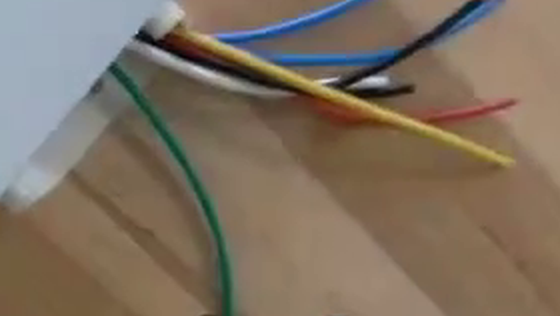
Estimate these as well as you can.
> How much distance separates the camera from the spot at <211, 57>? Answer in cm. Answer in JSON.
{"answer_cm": 15.6}
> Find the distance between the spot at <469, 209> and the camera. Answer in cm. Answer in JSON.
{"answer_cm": 17.2}
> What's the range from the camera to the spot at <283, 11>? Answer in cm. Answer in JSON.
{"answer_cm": 16.0}
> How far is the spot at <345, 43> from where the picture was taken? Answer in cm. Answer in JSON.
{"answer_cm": 16.3}
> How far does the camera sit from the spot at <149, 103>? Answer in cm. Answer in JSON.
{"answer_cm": 15.7}
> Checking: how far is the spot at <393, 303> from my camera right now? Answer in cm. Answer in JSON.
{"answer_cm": 17.1}
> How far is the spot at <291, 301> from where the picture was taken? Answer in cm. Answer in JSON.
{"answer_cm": 16.7}
